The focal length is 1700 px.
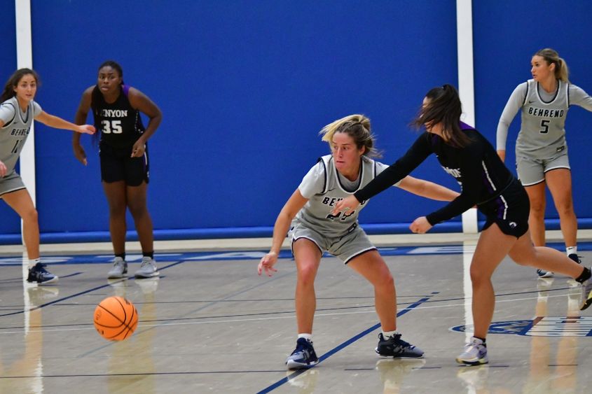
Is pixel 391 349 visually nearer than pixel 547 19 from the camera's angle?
Yes

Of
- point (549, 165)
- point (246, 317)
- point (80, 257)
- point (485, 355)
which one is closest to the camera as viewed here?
point (485, 355)

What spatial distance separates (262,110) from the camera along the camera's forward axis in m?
22.9

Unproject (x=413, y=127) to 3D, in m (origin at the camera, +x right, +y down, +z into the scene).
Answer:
(0.66, -0.39, 9.50)

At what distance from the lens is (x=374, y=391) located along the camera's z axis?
8.17m

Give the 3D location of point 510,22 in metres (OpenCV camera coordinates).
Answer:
(2.78, -2.26, 22.05)

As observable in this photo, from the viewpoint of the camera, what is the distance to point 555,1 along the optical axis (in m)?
21.9

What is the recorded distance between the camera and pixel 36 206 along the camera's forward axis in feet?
77.4

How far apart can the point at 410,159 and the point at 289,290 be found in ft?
17.8

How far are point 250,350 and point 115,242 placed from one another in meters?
6.91

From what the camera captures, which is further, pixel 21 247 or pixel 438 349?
pixel 21 247

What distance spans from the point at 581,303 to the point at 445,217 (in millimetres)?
3492

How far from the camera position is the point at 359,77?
2261 centimetres

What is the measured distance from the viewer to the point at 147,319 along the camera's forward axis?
12.5m

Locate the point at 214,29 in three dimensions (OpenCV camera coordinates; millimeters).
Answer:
(-1096, -2258, 22925)

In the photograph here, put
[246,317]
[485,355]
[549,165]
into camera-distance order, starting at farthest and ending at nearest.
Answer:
[549,165] > [246,317] > [485,355]

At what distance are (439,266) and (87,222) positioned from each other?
8.25m

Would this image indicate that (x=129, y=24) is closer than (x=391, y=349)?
No

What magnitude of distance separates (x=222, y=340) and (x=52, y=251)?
11.5m

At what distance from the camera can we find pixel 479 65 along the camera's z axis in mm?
22211

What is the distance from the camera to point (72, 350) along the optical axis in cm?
1063

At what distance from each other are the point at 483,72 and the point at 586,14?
1517 millimetres

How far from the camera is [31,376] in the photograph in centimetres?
933
